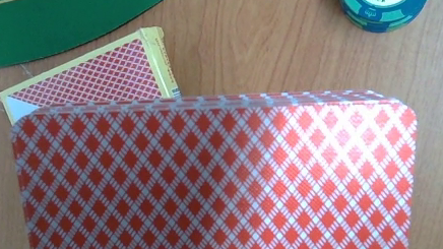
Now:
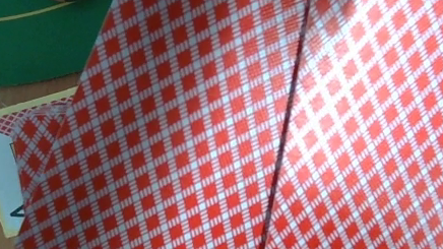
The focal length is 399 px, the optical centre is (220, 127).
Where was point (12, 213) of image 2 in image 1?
hidden
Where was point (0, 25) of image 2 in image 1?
[23, 2]
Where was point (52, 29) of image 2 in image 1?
out of view
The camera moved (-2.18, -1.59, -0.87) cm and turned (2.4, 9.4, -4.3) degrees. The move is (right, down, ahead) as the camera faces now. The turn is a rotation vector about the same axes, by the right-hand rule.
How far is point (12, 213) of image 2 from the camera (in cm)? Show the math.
Match in image 1: hidden, so can't triangulate
Estimated depth ≈ 20.2 cm
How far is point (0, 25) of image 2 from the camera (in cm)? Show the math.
Match in image 1: (23, 2)
Lens distortion: small
Without the rotation = (23, 2) rotated by (-2.4, -9.4, 4.3) degrees = (-52, -10)
Disparity in x = -52 - 0 = -52 px
Pixels from centre = -52 - 220 = -272 px
Depth = (focal length * move right - pixels from centre * move ahead) / disparity = (399 * (-2.18) - (-272) * (-0.87)) / (-52) = (-869.82 - 236.64) / (-52) = -1106.46 / (-52) = 21.3 cm
